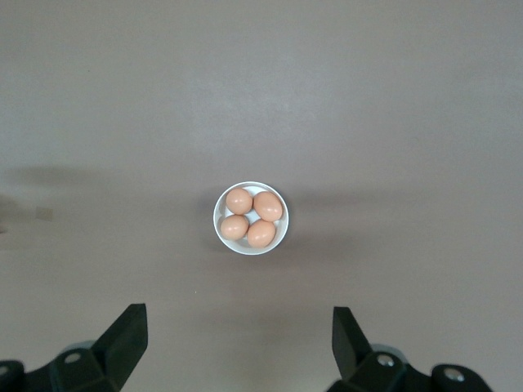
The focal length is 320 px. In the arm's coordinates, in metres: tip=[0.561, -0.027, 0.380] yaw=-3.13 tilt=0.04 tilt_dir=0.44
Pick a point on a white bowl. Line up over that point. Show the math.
White bowl: pixel (221, 233)
Spot straight below the gripper: (262, 206)
Gap right in the picture ≈ -0.069 m
Gap up in the picture ≈ -0.044 m
Picture right, in the arm's axes = (cos(yaw), sin(yaw)) = (cos(-3.13), sin(-3.13)) = (-1.000, -0.012)
Picture up, in the arm's axes = (-sin(yaw), cos(yaw)) = (0.012, -1.000)
Move = gap right · picture right + gap up · picture up = -0.069 · (-1.000, -0.012) + (-0.044) · (0.012, -1.000) = (0.068, 0.045) m
Goal = tip + move = (0.561, -0.027) + (0.068, 0.045) = (0.629, 0.018) m
Length of the move = √(0.068² + 0.045²) = 0.082 m
Lined up to begin with (within 0.02 m)? 0.082 ≥ 0.02, so no
